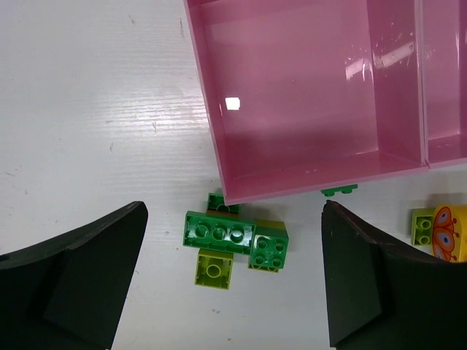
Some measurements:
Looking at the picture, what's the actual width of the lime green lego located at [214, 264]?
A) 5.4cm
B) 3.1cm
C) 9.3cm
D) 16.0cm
B)

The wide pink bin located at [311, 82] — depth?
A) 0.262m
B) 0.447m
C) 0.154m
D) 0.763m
A)

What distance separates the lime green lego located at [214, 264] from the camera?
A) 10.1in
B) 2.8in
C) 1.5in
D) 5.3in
A)

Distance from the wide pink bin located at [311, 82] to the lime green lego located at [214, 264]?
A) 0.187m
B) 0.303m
A)

